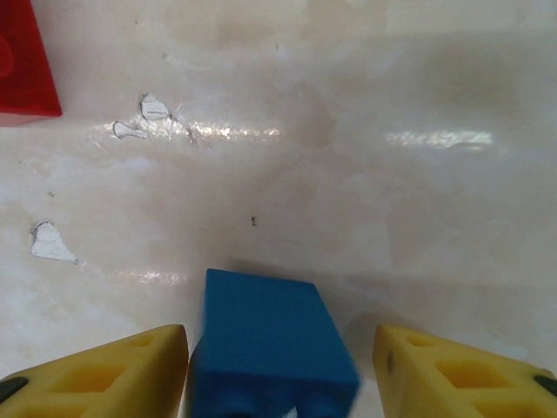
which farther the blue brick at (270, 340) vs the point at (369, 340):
the point at (369, 340)
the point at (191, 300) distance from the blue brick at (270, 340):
4.2 centimeters
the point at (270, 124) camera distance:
9.2 centimeters
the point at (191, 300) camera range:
10.7 centimeters
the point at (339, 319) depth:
10.2 centimeters
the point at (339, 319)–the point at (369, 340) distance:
1.1 centimeters
